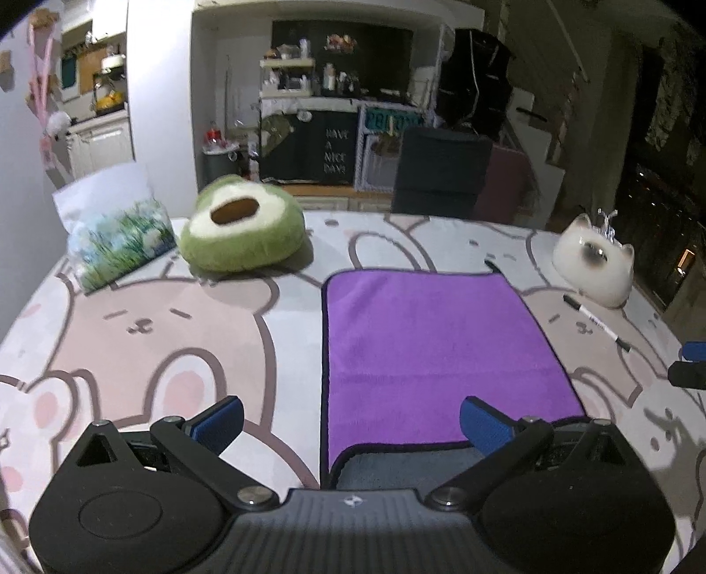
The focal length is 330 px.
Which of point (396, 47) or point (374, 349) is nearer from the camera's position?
point (374, 349)

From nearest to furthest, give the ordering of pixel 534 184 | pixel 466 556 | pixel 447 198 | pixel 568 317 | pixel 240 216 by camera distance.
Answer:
1. pixel 466 556
2. pixel 240 216
3. pixel 568 317
4. pixel 447 198
5. pixel 534 184

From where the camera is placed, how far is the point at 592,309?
45.2 centimetres

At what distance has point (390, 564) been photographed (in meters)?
0.042

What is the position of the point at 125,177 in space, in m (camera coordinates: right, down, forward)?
(-0.350, -0.225, 0.386)

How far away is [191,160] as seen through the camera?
5.494 feet

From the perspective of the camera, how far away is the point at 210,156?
1.749 meters

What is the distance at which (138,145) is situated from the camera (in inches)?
59.79

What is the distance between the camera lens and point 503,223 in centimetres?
198.0

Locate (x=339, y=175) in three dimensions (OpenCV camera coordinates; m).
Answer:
(-0.076, -0.942, 1.980)

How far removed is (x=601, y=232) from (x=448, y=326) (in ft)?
1.230

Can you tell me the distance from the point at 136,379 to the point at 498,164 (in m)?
2.017

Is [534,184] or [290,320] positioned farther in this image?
[534,184]

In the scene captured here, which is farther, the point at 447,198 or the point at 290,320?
the point at 447,198

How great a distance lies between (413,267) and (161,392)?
1.214ft

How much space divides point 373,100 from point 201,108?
1.088 m

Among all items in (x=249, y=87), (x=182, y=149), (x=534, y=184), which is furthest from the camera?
(x=534, y=184)

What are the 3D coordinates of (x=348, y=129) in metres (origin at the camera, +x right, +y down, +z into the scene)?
(-0.021, -1.172, 1.764)

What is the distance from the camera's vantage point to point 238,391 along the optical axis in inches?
11.53

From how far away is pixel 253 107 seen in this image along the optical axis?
1.891 meters

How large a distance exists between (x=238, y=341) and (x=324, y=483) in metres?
0.184

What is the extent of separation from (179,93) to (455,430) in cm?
209.1

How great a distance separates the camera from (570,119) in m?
1.636
